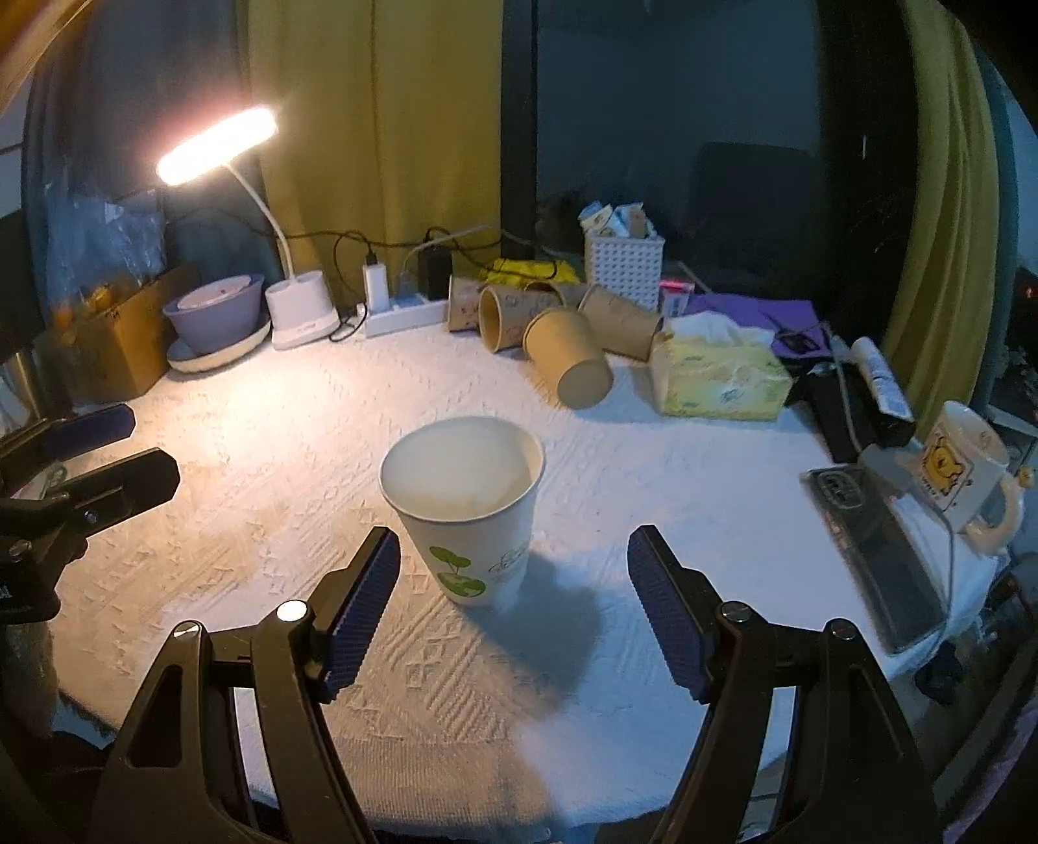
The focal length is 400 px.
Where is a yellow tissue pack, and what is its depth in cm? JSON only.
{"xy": [697, 376], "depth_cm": 30.9}
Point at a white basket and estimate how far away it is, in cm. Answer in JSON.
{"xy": [625, 265], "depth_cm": 47.0}
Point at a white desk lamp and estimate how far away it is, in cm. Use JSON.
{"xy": [304, 315], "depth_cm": 49.9}
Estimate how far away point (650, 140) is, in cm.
54.1
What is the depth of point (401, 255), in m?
0.509
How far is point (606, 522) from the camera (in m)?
0.245
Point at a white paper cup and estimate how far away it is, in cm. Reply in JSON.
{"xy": [462, 479], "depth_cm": 20.8}
